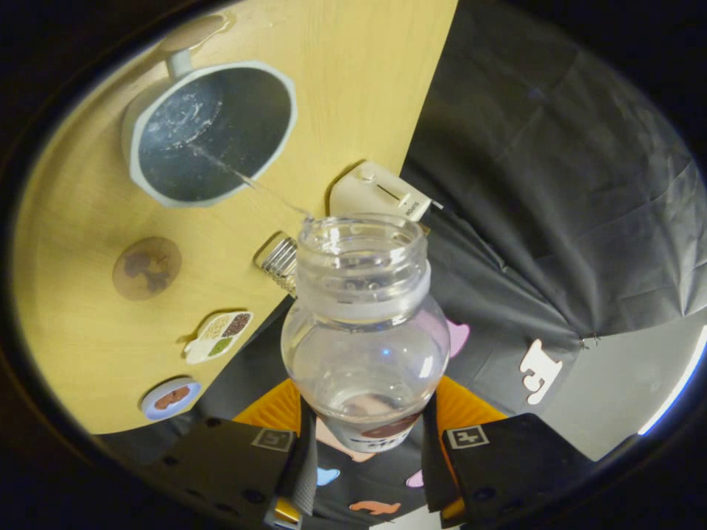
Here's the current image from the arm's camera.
Give me the range from the camera to the spot at pixel 448,170.
30.0 inches.
the spot at pixel 309,119 further from lens than the spot at pixel 479,336
No.
Can you tell how far the spot at pixel 576,286 is from the camera?
27.8 inches.
Which of the two, the spot at pixel 236,337 or the spot at pixel 231,284, is further from the camera?
The spot at pixel 236,337.
How far does the spot at pixel 353,345 lie from the point of view of this shot?
3.0 inches.
how far apart the spot at pixel 479,336 and the spot at pixel 231,284
34.1 inches.
